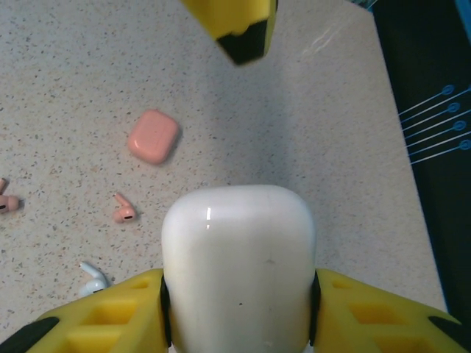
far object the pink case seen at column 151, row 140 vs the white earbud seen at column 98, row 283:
The pink case.
